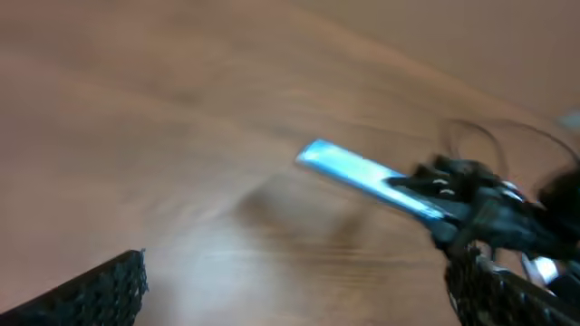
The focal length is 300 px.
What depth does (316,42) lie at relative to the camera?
670mm

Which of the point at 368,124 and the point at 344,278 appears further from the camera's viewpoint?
the point at 368,124

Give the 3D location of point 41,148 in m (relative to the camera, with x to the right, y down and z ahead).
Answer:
(-0.336, -0.020, 0.393)

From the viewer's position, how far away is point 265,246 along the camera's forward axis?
45.4 cm

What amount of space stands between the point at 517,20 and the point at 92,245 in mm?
923

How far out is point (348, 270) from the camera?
0.490m

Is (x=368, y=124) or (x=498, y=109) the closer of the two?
(x=368, y=124)

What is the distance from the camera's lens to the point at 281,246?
1.518 ft

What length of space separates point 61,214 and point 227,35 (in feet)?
1.365

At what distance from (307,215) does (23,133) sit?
423 millimetres

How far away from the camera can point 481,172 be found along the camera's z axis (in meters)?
0.310

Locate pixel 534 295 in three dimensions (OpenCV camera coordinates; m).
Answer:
(0.055, 0.030, 0.066)

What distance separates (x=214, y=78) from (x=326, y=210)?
1.022ft

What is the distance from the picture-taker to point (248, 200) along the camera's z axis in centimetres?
47.2

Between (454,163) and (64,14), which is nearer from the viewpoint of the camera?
(454,163)

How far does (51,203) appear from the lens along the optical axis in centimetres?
37.5

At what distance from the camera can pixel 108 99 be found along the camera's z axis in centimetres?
44.9

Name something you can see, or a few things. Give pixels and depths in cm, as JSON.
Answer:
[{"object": "phone", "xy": [358, 175], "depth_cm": 32.3}]
